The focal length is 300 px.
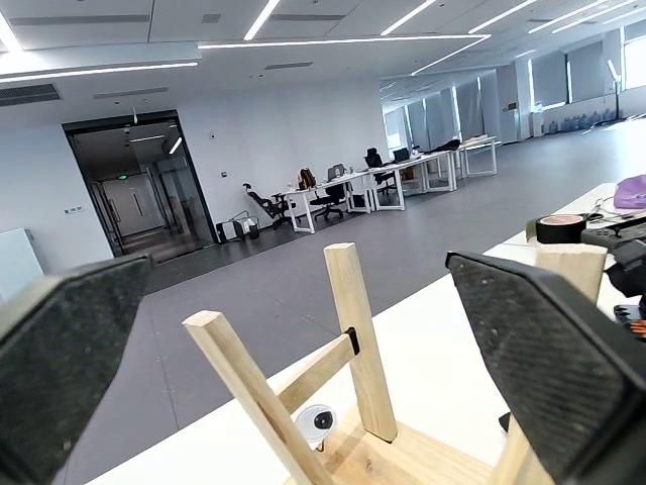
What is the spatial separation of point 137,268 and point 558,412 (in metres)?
0.104

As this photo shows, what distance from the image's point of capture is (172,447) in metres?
0.441

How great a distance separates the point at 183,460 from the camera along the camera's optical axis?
16.22 inches

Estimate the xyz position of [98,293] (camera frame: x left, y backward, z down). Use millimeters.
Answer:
(51, -71, 9)

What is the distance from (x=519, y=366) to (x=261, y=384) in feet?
0.621

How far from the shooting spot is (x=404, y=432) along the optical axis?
0.352 meters

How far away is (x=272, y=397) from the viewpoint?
0.224m

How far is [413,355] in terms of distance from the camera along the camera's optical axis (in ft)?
1.691

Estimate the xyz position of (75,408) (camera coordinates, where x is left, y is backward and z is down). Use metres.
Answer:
(0.049, -0.062, 0.031)

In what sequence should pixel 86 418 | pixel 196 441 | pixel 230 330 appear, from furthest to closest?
pixel 196 441 > pixel 230 330 > pixel 86 418

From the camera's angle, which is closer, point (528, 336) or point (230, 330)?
point (528, 336)

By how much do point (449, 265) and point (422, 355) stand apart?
466 mm

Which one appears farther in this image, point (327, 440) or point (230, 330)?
point (327, 440)

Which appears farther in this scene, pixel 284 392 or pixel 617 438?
pixel 284 392

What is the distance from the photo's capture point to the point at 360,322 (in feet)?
1.029

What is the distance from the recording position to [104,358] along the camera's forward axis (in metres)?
0.073

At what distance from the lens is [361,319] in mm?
313

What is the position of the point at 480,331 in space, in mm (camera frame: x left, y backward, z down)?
(-43, -81, 21)

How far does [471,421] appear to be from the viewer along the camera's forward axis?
1.183ft

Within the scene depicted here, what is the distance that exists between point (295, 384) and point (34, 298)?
0.240 m

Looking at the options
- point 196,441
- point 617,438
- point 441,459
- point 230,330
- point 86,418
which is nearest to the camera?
point 617,438

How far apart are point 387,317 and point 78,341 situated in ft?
2.058

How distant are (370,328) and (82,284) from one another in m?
0.284
